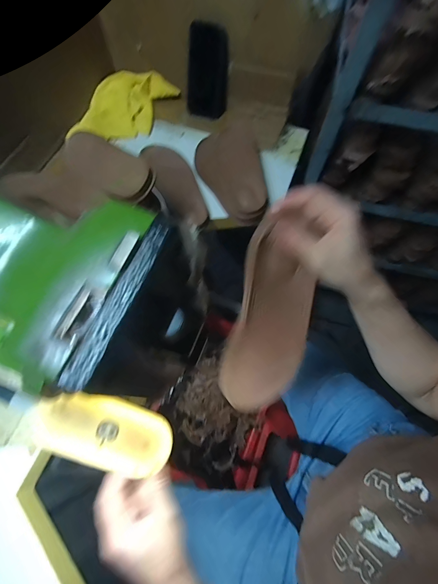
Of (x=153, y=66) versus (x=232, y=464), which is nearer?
(x=153, y=66)

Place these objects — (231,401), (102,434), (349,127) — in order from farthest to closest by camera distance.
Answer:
(349,127) → (231,401) → (102,434)

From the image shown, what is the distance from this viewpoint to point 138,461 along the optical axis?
150 millimetres

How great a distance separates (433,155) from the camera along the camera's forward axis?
1.944ft

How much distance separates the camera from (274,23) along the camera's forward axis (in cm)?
52.3

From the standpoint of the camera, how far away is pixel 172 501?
0.962 ft

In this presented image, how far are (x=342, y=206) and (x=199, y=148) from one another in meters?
0.469

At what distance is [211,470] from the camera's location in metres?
0.899

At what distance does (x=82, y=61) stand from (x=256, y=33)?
0.425 metres

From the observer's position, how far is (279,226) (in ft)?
0.847

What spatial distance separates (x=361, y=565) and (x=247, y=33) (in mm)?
836

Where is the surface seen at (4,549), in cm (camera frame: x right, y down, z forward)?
(-32.3, 38.8, 40.0)

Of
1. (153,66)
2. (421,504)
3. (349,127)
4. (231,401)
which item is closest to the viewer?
(421,504)

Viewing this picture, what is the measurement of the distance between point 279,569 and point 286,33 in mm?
961

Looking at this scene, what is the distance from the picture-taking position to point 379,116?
50.4 cm

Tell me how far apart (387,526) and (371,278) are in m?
0.222

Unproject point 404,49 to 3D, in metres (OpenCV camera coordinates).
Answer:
(0.295, -0.387, 0.425)

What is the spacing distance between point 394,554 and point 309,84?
1.196 meters

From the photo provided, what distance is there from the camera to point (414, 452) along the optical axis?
285mm

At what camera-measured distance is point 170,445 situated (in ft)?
0.530

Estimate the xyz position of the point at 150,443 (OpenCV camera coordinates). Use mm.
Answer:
(-40, 89, 156)

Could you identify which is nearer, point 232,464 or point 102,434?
point 102,434

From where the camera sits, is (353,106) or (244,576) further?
(353,106)
